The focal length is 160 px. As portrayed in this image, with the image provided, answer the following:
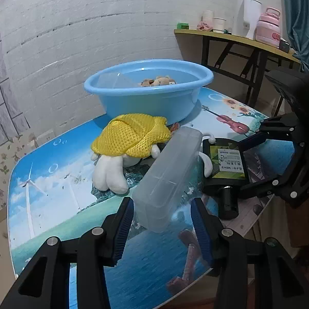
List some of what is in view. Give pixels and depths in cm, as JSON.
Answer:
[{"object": "table", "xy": [62, 194], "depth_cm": 19.7}, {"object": "yellow-capped plush", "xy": [124, 148], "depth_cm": 17.4}, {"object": "blue basin", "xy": [150, 91], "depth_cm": 19.4}, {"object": "translucent plastic case", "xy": [169, 178], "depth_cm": 13.0}]

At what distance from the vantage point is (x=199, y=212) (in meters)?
0.093

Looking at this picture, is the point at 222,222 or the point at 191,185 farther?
the point at 191,185

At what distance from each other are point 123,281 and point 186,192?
127mm

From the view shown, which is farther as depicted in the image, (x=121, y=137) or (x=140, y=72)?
(x=140, y=72)

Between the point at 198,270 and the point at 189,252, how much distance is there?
2.3cm

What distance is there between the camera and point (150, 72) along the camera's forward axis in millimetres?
376

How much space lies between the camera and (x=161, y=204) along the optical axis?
115mm

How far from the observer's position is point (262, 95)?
4.645 ft

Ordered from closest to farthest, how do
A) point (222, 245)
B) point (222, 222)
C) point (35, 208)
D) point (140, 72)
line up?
point (222, 245)
point (222, 222)
point (35, 208)
point (140, 72)

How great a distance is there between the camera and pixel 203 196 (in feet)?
0.597

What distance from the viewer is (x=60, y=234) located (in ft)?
0.500

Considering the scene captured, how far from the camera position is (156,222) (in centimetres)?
13.2

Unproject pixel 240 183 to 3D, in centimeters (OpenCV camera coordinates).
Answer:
(9.8, 3.3, 16.0)

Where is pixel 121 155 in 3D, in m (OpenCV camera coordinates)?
(-0.038, 0.001, 0.180)

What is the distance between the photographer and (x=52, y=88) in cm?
56.8

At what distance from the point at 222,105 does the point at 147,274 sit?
382 mm

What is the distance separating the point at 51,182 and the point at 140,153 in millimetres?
166
